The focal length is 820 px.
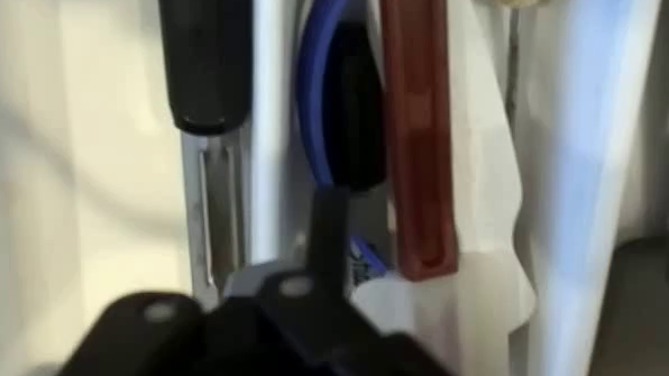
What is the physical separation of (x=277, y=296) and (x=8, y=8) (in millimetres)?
163

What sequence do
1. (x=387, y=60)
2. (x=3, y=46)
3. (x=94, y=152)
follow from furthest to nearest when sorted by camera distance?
(x=94, y=152) → (x=3, y=46) → (x=387, y=60)

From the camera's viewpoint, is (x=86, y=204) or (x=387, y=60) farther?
(x=86, y=204)

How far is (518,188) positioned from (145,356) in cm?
16.8

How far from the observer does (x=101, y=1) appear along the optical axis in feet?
0.80

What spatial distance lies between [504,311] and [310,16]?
11.3 cm

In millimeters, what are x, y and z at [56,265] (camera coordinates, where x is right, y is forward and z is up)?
(-93, 280, -26)

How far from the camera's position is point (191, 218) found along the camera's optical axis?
0.876ft

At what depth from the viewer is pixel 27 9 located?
9.51 inches

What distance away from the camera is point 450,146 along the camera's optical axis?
23.2 centimetres

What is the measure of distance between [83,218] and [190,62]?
7.5cm

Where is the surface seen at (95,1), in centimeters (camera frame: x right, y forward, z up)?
(-7.1, 24.3, 5.5)

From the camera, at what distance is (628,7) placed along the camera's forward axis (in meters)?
0.21

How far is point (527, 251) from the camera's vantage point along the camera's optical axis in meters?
0.26

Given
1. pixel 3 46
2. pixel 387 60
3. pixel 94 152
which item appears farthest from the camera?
pixel 94 152

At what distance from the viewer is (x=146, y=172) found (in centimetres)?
26.8

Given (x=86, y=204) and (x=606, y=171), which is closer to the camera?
(x=606, y=171)

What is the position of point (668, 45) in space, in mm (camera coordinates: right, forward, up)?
(102, 248, 44)

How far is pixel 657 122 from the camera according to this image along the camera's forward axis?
263 mm

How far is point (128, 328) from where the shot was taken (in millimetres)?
111

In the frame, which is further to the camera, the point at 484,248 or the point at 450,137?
the point at 484,248

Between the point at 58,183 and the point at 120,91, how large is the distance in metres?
0.04

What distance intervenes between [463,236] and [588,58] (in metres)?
0.07
